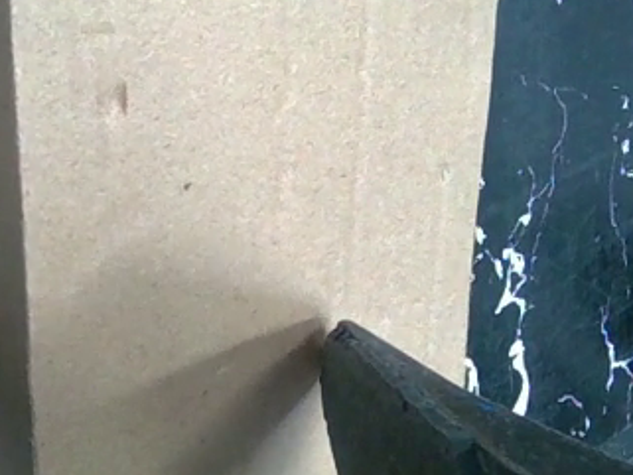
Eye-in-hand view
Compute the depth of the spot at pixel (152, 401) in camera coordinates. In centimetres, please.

13.4

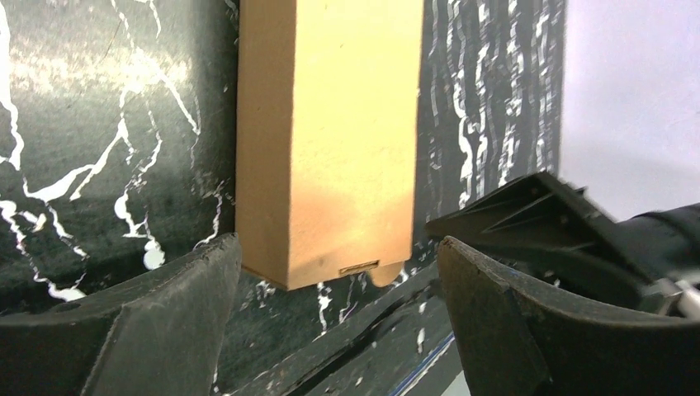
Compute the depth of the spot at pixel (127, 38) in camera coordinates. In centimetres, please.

14.5

